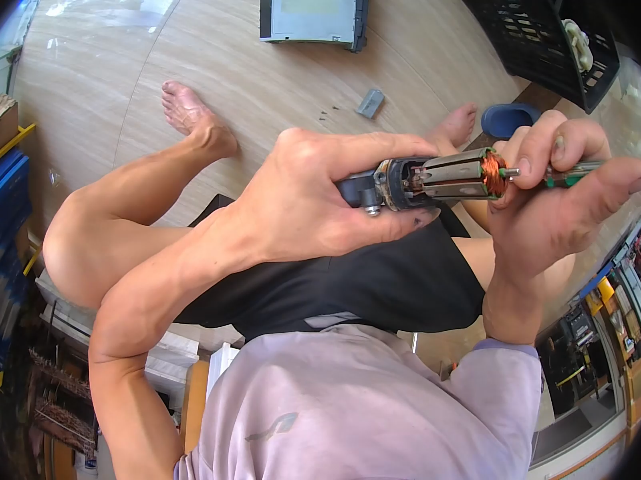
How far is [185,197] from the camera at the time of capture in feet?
1.205

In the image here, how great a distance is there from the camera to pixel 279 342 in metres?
0.313

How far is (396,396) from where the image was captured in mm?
205

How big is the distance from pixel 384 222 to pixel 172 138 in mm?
569

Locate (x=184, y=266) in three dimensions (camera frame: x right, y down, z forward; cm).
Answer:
(-10.0, 1.9, 16.0)

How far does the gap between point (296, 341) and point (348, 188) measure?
0.250 metres

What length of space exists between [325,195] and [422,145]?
70 millimetres

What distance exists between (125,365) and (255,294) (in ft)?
0.718

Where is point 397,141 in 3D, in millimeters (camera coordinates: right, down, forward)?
(45, -57, 130)

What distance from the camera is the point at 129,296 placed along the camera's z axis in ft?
0.524

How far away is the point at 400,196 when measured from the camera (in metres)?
0.134

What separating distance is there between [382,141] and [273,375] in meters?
0.226

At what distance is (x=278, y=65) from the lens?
0.410 m

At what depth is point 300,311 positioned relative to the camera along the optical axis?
0.366m

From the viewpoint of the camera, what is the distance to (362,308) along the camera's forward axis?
0.371 meters

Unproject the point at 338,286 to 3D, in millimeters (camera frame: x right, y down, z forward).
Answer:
(28, 71, 374)

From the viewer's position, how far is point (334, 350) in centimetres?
32.5
